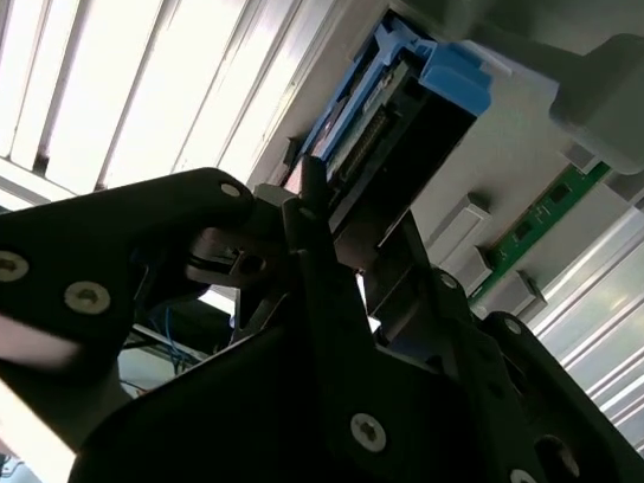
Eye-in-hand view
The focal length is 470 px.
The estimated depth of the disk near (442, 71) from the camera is 10.7 centimetres.
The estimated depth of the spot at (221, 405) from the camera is 6.9 centimetres.
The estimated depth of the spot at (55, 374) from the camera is 6.6 centimetres.
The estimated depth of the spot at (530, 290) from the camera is 29.9 centimetres.
